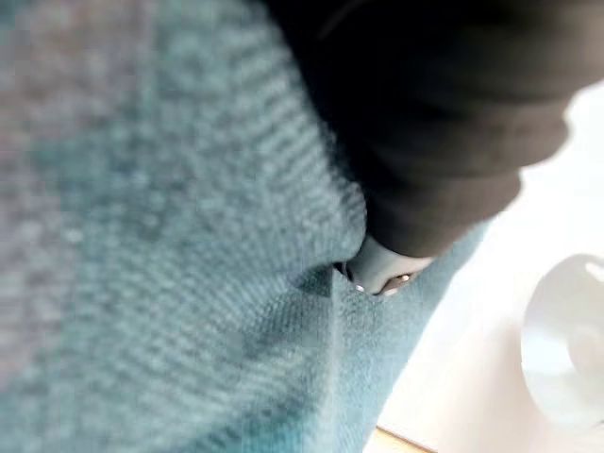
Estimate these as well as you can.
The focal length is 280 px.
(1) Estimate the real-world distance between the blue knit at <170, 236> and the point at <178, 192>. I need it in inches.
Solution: Somewhere around 0.3 inches.
